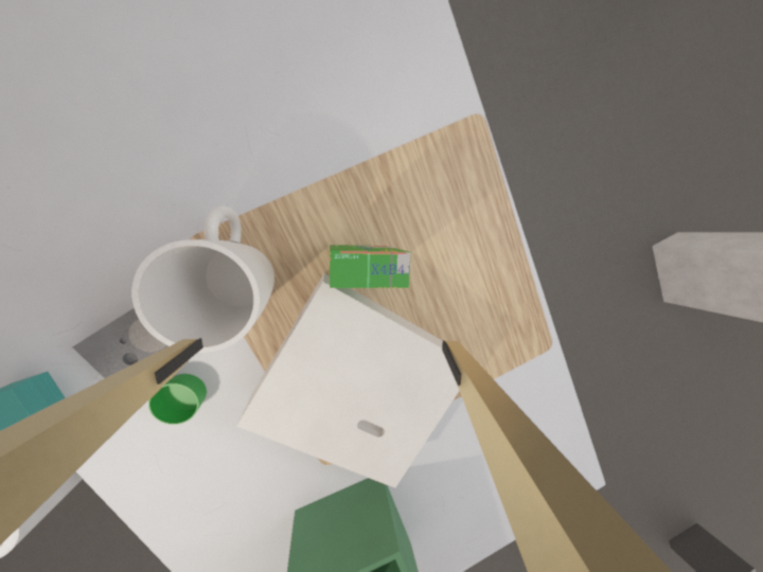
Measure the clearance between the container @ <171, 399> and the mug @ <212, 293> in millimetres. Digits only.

94

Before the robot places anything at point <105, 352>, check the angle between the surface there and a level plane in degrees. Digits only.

0

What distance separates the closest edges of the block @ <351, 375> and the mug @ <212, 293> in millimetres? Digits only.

37

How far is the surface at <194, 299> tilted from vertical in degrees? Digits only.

5

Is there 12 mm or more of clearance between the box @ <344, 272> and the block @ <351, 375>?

no

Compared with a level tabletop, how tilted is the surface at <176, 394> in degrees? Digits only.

0

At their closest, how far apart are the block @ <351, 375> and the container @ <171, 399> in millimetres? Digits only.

52

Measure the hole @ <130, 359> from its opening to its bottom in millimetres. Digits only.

7

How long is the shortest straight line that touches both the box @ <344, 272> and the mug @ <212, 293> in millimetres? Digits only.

59

